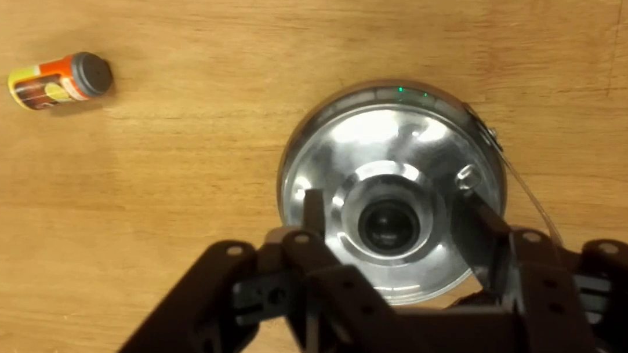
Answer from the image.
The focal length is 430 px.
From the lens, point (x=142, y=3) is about 26.5 centimeters away.
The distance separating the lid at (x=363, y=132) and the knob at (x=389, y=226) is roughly 4.0 centimeters.
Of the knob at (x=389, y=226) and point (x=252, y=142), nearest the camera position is the knob at (x=389, y=226).
